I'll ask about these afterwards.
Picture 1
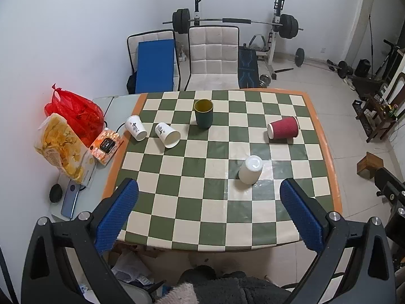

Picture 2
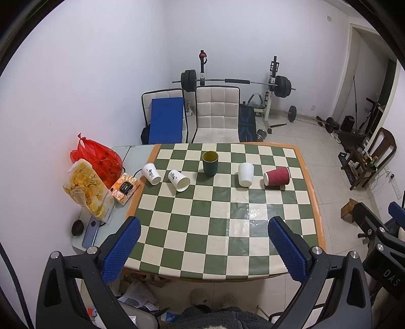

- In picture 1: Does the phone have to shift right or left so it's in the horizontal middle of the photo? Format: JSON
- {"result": "right"}
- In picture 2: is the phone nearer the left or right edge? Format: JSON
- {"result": "left"}
